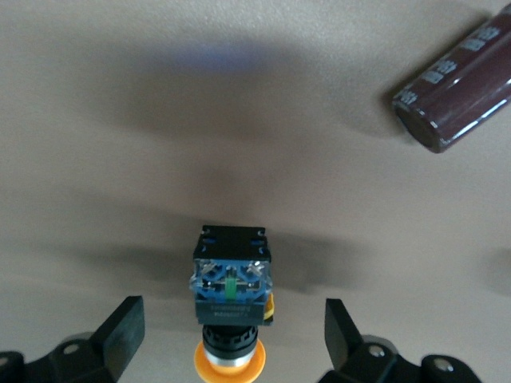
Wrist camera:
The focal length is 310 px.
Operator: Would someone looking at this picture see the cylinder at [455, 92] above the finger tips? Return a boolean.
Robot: True.
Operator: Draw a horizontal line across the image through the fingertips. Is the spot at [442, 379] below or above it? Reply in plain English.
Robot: In the image, the spot at [442, 379] is below the fingertips.
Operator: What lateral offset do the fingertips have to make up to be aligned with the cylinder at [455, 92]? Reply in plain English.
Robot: Taken left-right from the claw, the cylinder at [455, 92] is located 8.2 cm to the right.
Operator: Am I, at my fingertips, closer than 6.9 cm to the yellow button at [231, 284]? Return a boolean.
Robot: True
